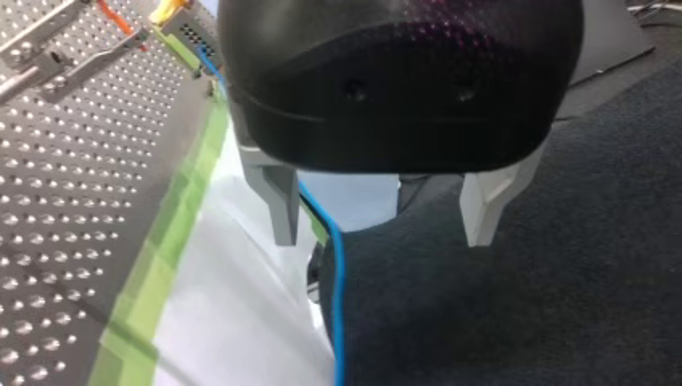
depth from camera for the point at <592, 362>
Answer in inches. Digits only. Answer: 23.5
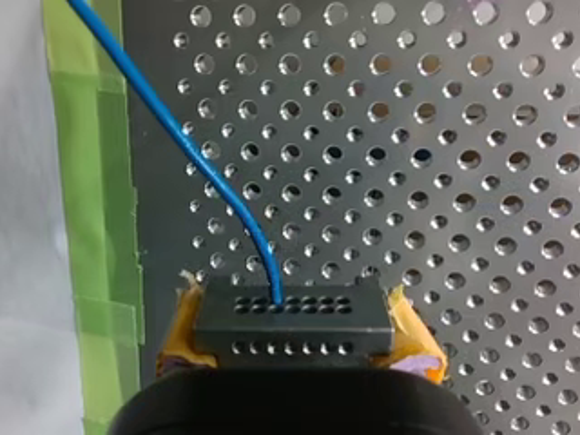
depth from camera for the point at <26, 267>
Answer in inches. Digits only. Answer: 12.7
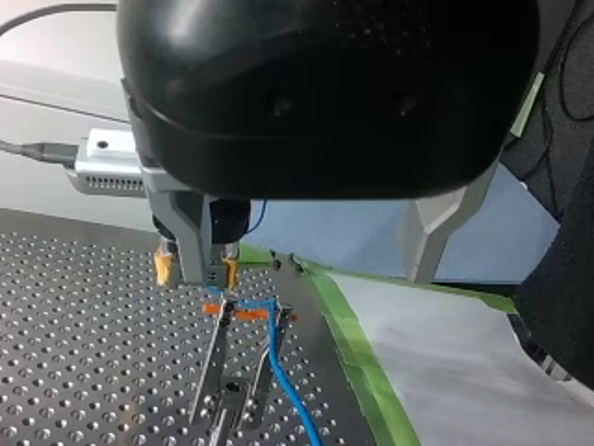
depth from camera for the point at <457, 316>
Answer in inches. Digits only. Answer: 28.8
